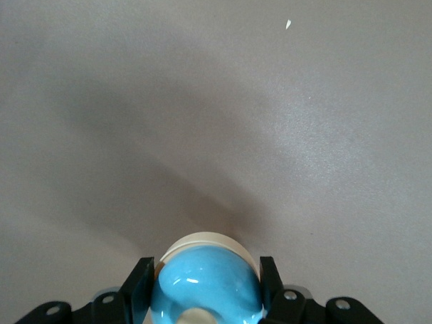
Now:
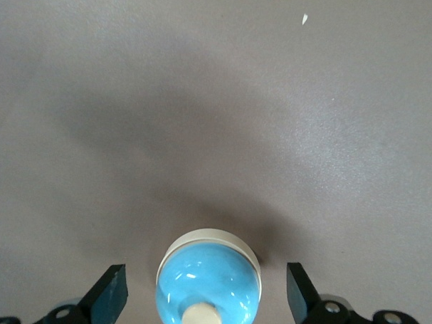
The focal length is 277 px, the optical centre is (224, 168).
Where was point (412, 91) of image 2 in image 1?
[378, 94]
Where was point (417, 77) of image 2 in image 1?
[383, 83]
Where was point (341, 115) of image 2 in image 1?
[316, 112]
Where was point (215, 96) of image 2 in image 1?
[205, 89]
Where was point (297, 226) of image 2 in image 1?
[272, 209]
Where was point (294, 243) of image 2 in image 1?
[269, 224]
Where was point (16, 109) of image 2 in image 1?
[18, 90]
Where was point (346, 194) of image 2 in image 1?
[317, 183]
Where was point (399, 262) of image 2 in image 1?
[359, 244]
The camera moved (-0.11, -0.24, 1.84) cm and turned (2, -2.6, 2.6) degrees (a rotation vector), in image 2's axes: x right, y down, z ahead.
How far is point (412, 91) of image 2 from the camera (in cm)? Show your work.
In image 1: (378, 94)
Lens distortion: small
Corrected for the turn = (378, 94) rotated by (-2, 2.6, -2.6) degrees = (390, 95)
Shift in x = 390 - 412 = -22 px
Pixels from centre = 390 - 224 = 166 px
Depth = (focal length * move right - pixels from centre * move ahead) / shift = (277 * (-0.11) - 166 * 1.84) / (-22) = (-30.47 - 305.44) / (-22) = -335.91 / (-22) = 15.3 cm
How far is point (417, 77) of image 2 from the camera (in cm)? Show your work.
In image 1: (383, 83)
Lens distortion: small
Corrected for the turn = (383, 83) rotated by (-2, 2.6, -2.6) degrees = (394, 84)
Shift in x = 394 - 417 = -23 px
Pixels from centre = 394 - 224 = 170 px
Depth = (focal length * move right - pixels from centre * move ahead) / shift = (277 * (-0.11) - 170 * 1.84) / (-23) = (-30.47 - 312.8) / (-23) = -343.27 / (-23) = 14.9 cm
